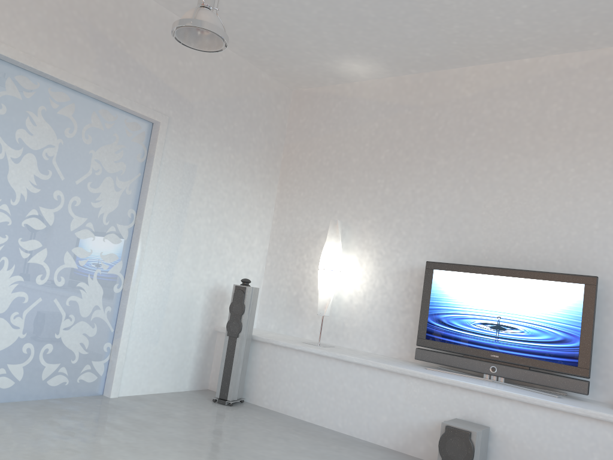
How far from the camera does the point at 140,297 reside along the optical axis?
4.79 metres

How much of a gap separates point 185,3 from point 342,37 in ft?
4.70

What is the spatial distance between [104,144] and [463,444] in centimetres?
366

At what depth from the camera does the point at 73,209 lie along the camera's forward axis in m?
4.33

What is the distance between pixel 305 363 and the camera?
488 centimetres

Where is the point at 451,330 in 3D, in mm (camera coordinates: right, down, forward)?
(1229, 857, 4512)

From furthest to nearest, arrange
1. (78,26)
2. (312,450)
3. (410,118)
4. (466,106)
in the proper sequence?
(410,118) → (466,106) → (78,26) → (312,450)

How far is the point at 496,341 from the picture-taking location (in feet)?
14.1

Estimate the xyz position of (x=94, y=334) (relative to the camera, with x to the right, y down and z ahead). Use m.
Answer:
(-1.81, 0.89, 4.54)

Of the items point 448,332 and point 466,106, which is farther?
point 466,106

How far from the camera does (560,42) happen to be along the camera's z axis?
4443 mm

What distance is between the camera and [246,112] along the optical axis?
5.77 m

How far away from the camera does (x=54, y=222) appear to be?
13.8 feet

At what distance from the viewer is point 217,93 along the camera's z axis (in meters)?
5.42

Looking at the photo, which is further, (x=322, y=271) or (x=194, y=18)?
(x=322, y=271)

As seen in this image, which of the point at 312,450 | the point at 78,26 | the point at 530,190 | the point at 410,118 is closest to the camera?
the point at 312,450

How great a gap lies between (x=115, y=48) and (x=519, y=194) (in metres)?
3.67

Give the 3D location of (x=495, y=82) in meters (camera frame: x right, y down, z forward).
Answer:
(1.75, -1.37, 4.93)

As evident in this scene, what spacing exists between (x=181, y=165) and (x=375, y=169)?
1.96 meters

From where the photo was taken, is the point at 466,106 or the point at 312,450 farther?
the point at 466,106

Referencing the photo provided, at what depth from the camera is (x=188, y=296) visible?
17.2ft

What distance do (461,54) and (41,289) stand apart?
4150 millimetres

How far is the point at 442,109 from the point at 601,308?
2297mm
